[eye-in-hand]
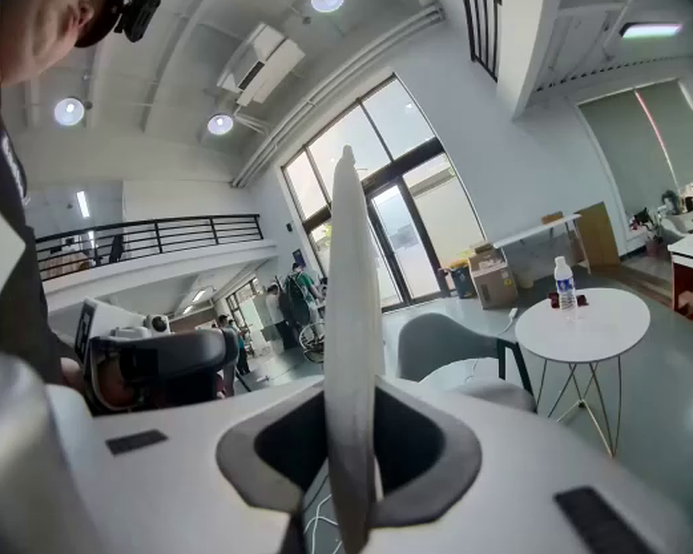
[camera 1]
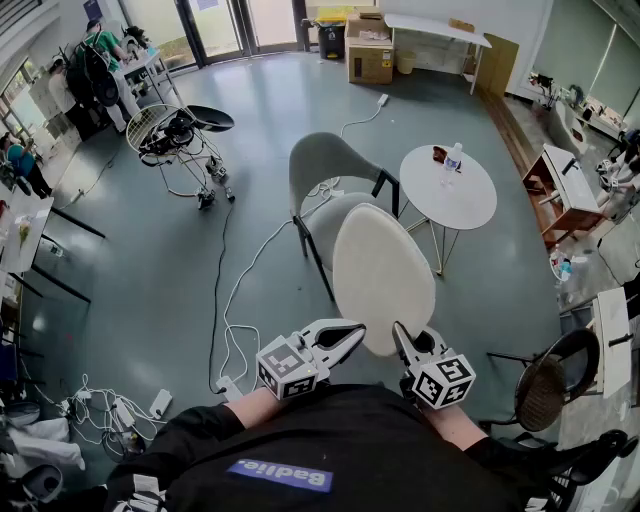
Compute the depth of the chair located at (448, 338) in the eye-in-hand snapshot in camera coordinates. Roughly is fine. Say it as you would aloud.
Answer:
three feet
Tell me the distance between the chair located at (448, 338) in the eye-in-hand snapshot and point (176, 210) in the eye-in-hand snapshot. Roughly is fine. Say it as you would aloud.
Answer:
sixteen feet
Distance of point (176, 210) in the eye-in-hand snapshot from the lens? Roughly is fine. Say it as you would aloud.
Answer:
eleven feet
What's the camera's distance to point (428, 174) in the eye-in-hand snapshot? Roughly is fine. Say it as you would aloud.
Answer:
ten feet
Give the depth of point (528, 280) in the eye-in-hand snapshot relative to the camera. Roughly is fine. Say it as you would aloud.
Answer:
seven feet
